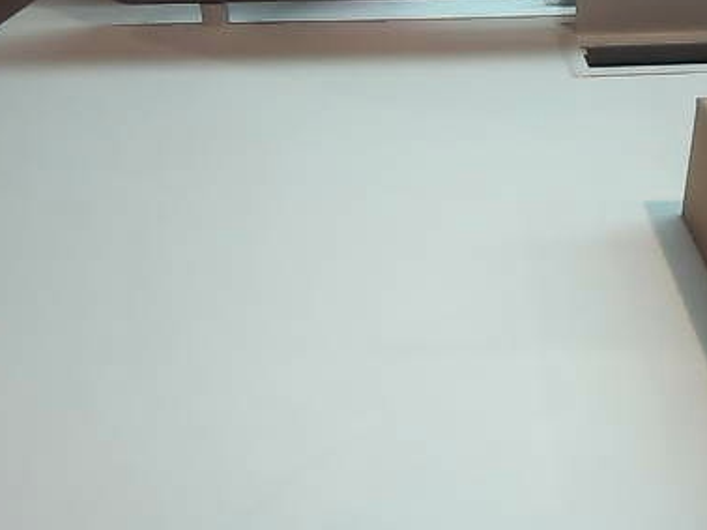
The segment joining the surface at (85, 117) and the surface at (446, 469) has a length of 432 mm.
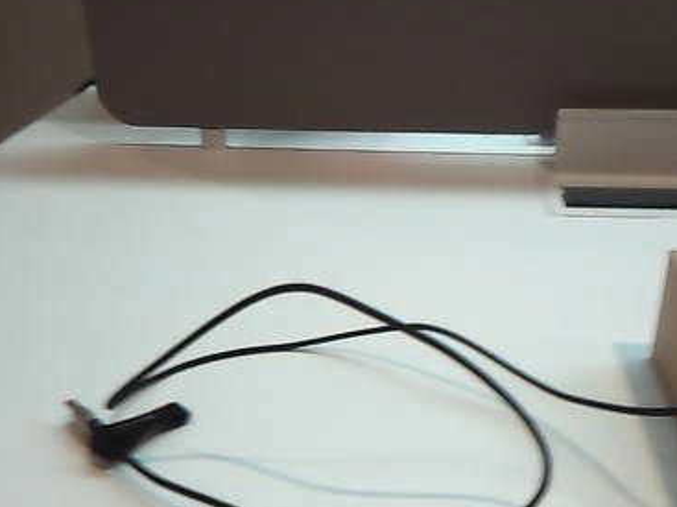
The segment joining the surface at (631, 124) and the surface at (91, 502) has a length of 569 mm.
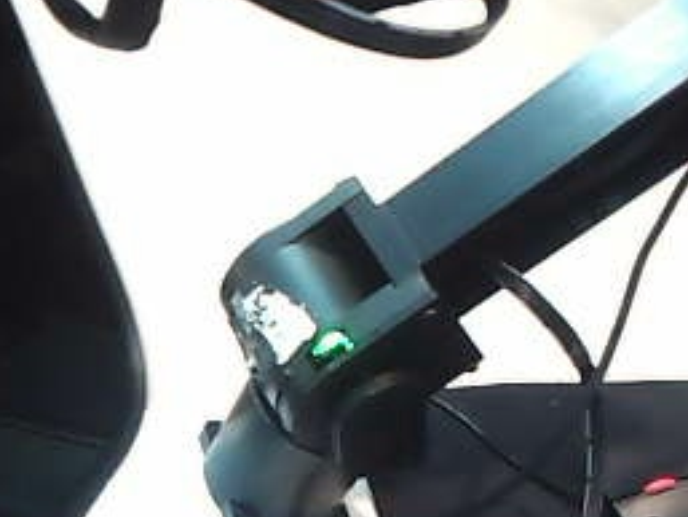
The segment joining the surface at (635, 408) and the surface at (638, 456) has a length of 44 mm.
